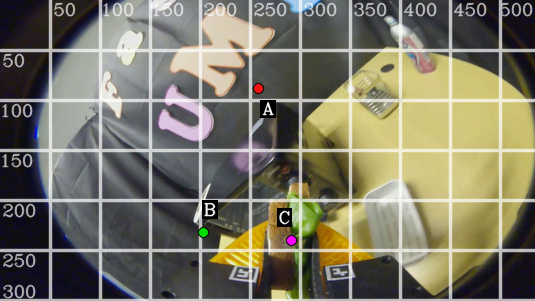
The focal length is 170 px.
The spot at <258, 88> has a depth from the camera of 25 inches.
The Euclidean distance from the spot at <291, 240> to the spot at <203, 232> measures 39 inches.
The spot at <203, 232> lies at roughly 34 inches from the camera.
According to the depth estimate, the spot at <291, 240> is 4 inches from the camera.
